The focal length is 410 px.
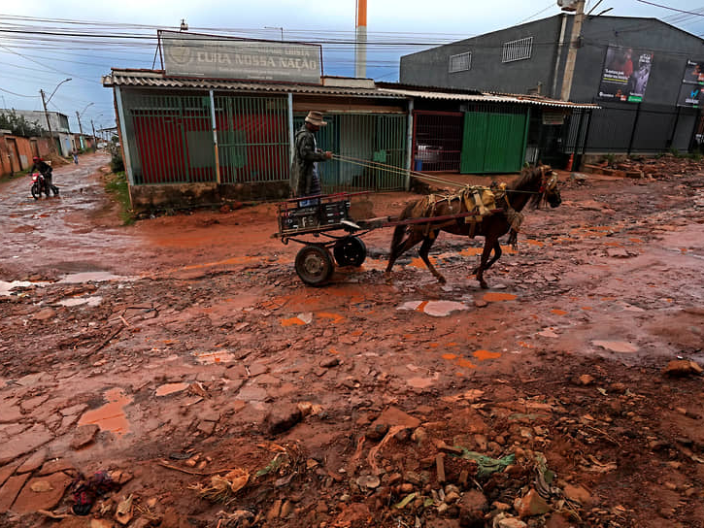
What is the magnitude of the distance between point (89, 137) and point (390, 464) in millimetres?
83263

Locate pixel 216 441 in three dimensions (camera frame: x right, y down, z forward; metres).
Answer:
(-0.98, 1.29, 2.98)

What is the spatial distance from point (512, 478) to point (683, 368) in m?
2.20

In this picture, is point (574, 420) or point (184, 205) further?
point (184, 205)

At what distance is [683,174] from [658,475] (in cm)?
1973

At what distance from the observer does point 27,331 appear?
4.85 metres

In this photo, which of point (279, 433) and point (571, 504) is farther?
point (279, 433)

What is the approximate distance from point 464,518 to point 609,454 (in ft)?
3.68

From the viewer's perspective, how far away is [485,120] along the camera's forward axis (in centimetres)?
1543

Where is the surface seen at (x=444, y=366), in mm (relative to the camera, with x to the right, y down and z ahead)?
(888, 984, 3864)

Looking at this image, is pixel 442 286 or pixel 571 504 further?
pixel 442 286

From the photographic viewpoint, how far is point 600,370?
3658 millimetres

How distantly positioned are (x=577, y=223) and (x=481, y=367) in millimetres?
7552

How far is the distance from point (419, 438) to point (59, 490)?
2.27 m

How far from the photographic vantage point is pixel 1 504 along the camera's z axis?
2.47 meters

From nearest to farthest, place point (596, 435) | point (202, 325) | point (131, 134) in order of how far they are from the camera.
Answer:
point (596, 435), point (202, 325), point (131, 134)

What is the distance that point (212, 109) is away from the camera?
11.4m

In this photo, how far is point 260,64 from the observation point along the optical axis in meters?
12.3

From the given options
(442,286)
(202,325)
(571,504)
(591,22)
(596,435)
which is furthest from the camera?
(591,22)

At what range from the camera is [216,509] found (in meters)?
2.39

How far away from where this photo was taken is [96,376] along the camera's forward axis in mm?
3890

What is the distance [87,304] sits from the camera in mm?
5631

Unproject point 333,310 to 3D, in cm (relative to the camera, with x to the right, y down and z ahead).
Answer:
(-24, 60, 529)
